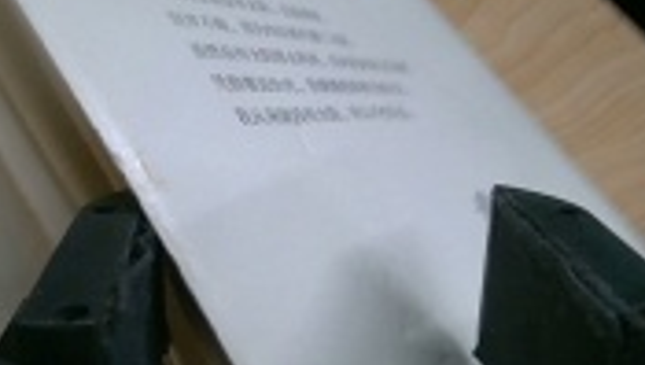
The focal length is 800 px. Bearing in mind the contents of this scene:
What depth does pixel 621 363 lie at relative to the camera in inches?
2.77

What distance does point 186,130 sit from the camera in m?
0.098

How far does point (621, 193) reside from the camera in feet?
0.991

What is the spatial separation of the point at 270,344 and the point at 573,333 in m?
0.030

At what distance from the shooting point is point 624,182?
1.012 feet

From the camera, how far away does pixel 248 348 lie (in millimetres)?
83

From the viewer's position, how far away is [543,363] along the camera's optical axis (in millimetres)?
84

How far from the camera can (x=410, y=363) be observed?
0.328 ft

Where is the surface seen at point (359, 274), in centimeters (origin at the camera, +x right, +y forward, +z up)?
(0.5, 10.4, -1.2)

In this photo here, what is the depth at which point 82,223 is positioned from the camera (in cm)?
8.3

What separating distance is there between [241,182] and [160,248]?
0.69 inches

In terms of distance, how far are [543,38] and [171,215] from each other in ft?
1.013

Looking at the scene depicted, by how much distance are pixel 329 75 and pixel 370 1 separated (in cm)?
5.5

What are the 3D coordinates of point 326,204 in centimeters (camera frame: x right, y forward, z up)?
(0.0, 11.2, -0.3)

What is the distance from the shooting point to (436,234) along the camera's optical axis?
0.449ft

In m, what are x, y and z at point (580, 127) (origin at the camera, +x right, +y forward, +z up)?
(0.099, 0.321, 0.021)

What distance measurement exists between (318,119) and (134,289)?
63 mm
